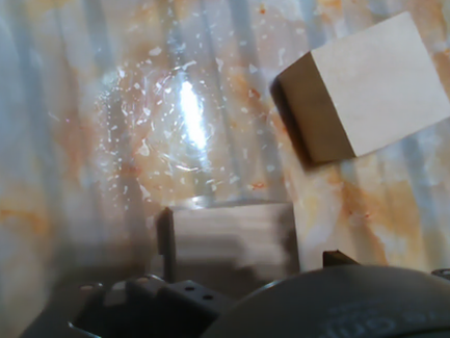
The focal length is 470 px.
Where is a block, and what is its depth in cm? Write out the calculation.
Position in the image: (363, 87)
Opposite edges: (341, 39), (387, 145)
Size in the image = sqrt((387 - 341)^2 + (145 - 39)^2) = 116 px
Actual size ≈ 5.8 cm
Depth = focal length * actual size / size in the image = 470 * 5.8 / 116 = 23.5 cm
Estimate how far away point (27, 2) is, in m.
0.290
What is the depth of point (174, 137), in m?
0.291
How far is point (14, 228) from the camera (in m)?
0.281
